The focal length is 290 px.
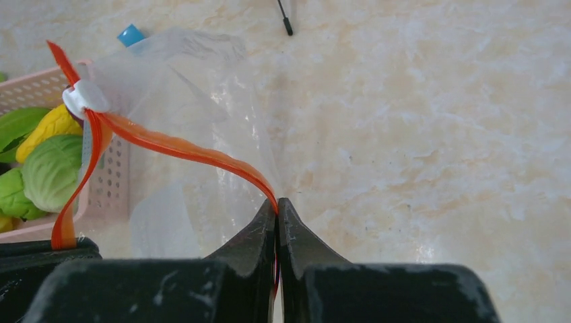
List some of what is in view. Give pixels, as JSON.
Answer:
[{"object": "white slider", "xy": [84, 99]}]

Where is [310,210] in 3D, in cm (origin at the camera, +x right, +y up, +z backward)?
(2.8, -5.4, -34.0)

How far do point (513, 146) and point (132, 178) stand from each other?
47.1 centimetres

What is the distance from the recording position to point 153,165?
0.40 m

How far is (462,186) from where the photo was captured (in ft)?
1.03

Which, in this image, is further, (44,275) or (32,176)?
(32,176)

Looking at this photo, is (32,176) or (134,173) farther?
(134,173)

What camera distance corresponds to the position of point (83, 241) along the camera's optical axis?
0.17 metres

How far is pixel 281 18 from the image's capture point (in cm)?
42.3

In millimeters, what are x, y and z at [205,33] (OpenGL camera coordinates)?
(-124, 200, -444)

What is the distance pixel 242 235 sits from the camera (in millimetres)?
96

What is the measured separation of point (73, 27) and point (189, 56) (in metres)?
0.26

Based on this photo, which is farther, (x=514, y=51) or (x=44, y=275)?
(x=514, y=51)

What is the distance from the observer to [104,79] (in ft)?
1.48

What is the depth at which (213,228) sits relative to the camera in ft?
1.17

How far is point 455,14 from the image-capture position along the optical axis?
1.213ft

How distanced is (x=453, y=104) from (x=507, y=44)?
4.02 inches

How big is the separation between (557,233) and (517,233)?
3.5 cm
